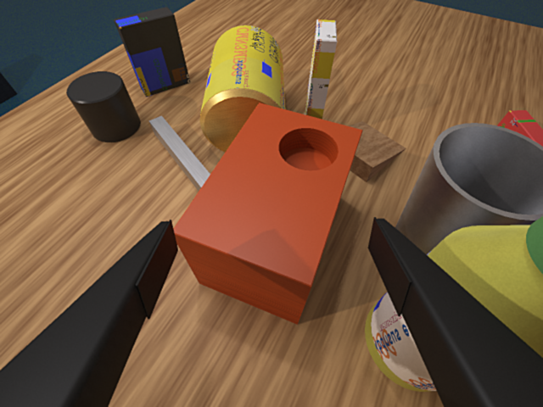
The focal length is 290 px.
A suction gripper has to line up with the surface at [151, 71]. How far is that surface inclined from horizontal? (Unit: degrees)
90

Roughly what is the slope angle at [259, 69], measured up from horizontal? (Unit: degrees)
22

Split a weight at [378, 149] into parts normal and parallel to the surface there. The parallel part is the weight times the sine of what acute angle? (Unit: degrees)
17

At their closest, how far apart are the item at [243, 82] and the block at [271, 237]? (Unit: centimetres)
1.6

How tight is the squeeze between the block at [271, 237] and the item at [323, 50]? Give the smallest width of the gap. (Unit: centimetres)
5.6

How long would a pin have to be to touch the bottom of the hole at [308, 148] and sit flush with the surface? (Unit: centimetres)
1.8

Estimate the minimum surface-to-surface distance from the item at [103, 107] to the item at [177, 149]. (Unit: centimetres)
1.9

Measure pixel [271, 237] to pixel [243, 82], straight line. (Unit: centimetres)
13.9

